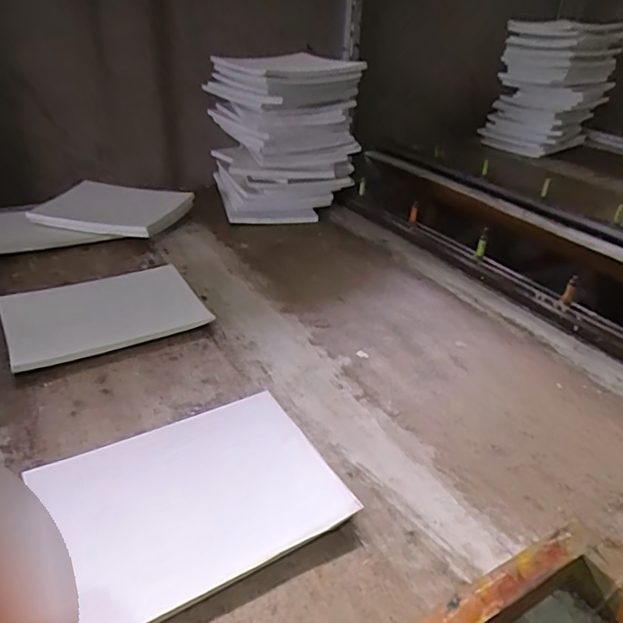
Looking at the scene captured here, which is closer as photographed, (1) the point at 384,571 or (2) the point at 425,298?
(1) the point at 384,571

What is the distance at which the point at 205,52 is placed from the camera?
3.630 feet

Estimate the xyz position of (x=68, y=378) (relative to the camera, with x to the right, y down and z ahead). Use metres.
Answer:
(-0.311, 0.086, 0.663)

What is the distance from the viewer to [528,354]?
77.1cm

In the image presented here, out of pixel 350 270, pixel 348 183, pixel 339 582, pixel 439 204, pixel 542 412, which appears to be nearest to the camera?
pixel 339 582

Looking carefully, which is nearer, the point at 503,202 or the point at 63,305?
the point at 63,305

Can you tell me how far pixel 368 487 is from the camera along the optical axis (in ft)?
1.785

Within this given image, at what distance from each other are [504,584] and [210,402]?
1.218ft

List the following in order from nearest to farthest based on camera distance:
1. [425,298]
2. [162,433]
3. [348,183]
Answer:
[162,433], [425,298], [348,183]

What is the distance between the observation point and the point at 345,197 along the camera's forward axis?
4.012 feet

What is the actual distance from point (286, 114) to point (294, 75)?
74 millimetres

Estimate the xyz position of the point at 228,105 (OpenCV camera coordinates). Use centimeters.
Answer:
(-20.3, -50.2, 126.3)

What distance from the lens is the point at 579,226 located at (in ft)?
3.890

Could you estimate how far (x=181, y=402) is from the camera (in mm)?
634

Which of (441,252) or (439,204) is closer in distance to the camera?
(441,252)

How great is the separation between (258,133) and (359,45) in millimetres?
1174

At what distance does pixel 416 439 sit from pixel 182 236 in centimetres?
65.5

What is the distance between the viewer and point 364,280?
96.0 centimetres

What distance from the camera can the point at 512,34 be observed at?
1682 mm

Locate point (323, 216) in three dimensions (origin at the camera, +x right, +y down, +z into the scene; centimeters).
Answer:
(2.7, -22.3, 121.1)

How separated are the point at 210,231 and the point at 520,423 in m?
0.701

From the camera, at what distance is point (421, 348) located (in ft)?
2.511

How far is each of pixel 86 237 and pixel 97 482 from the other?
0.599 m
